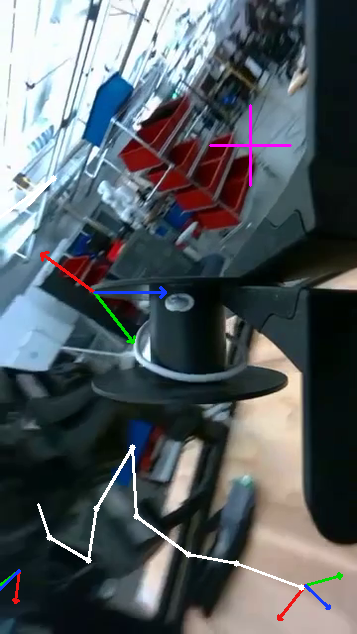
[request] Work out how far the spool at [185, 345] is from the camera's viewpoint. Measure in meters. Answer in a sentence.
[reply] The estimated depth of the spool at [185, 345] from the camera is 0.12 metres.
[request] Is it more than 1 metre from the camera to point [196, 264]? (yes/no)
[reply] yes
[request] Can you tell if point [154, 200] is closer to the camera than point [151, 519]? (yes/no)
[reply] no
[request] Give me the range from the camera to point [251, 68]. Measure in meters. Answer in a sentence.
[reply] The camera is separated from point [251, 68] by 4.50 metres.
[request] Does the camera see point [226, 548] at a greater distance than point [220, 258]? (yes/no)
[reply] no
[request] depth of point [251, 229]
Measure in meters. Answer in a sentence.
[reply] The camera sees point [251, 229] at a depth of 3.29 metres.
